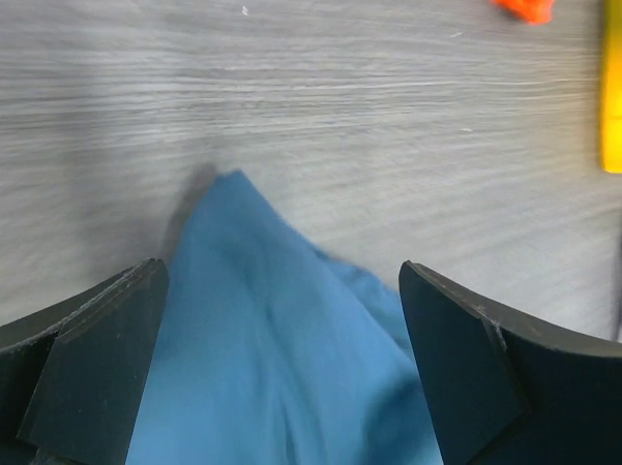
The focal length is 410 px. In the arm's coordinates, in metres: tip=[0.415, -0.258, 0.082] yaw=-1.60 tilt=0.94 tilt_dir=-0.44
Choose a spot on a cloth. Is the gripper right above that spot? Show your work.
Cloth: at (283, 364)
Where the gripper would land: (238, 255)
Gap right in the image ≈ 0.023 m
Gap up in the image ≈ -0.055 m
Image right, in the arm's axes = (cos(yaw), sin(yaw)) = (cos(-1.60), sin(-1.60)) = (-0.029, -1.000)
Image up, in the arm's axes = (-sin(yaw), cos(yaw)) = (1.000, -0.029)
Move = gap right × image right + gap up × image up = 0.023 × (-0.029, -1.000) + (-0.055) × (1.000, -0.029) = (-0.056, -0.021) m
Target = tip + move = (0.415, -0.258) + (-0.056, -0.021) = (0.359, -0.279) m
Length of the move = √((-0.056)² + (-0.021)²) = 0.060 m
Lined up (within 0.02 m)? 0.060 ≥ 0.02, so no
